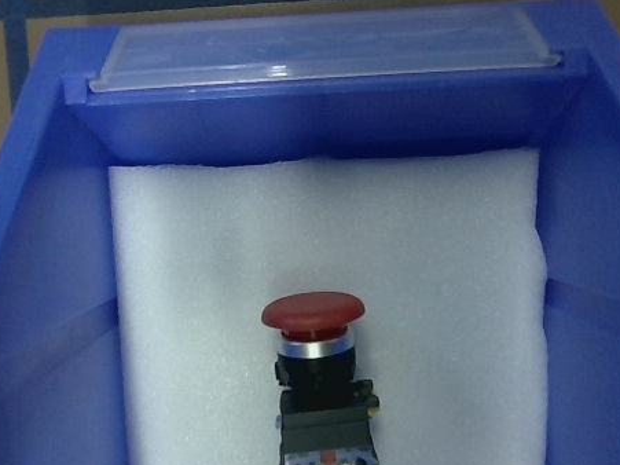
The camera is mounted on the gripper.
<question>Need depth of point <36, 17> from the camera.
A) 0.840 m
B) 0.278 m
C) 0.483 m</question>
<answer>B)</answer>
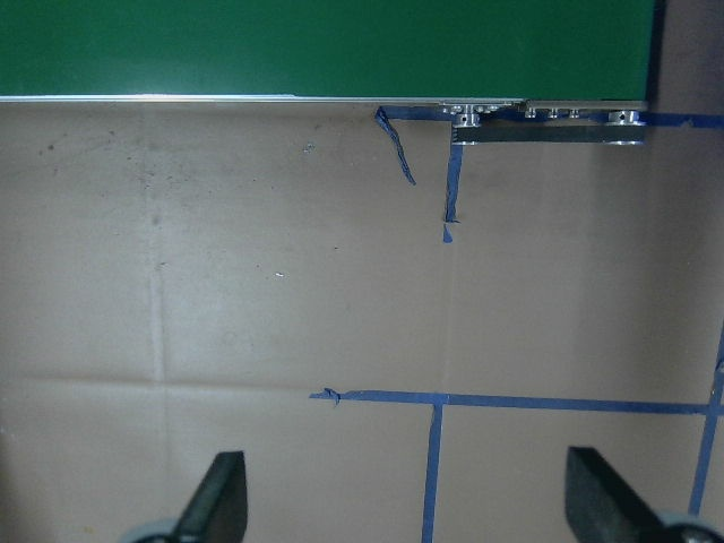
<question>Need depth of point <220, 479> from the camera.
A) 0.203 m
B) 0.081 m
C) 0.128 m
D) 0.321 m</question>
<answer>C)</answer>
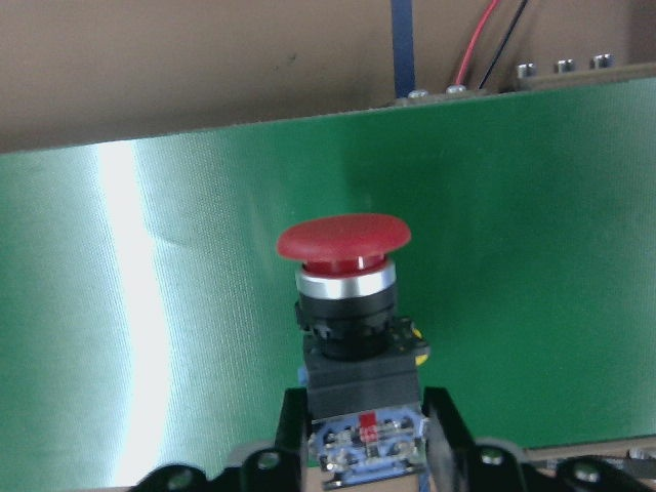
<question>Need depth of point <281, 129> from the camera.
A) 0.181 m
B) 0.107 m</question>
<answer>A)</answer>
